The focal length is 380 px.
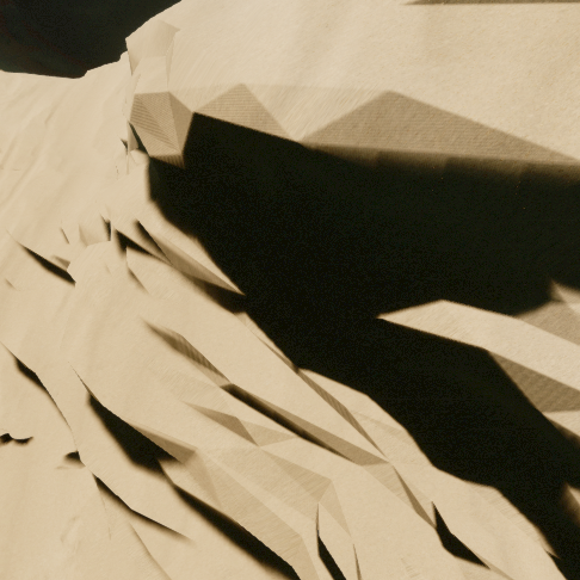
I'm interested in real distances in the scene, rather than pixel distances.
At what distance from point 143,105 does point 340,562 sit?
6003mm

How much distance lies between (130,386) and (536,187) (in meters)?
5.51

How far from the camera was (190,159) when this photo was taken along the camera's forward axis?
4528mm

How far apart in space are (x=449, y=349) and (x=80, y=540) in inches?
314

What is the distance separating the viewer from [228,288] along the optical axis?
518 cm

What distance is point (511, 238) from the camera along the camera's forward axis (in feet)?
9.93

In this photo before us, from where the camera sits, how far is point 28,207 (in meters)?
11.0

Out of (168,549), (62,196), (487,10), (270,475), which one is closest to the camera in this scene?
(487,10)

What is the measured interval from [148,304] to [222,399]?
1.83m

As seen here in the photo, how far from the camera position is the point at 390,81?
9.16 feet

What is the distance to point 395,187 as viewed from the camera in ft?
10.4

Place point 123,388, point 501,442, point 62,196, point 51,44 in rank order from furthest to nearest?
point 51,44 > point 62,196 > point 123,388 > point 501,442

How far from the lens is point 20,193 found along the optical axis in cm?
1148

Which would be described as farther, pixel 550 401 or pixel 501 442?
pixel 501 442

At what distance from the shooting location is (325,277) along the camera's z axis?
4253 mm

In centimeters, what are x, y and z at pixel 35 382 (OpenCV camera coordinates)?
(-598, 216, 915)

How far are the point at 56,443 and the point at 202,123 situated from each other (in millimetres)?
7779

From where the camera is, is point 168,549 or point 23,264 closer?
point 168,549

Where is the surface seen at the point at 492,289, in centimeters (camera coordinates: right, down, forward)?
(181, -1, 338)

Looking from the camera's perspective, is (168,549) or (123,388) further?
(168,549)

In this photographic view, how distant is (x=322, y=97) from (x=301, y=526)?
17.0 ft

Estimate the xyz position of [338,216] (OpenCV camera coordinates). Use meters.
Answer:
(0.47, -0.72, 3.68)

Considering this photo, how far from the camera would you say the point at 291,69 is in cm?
324
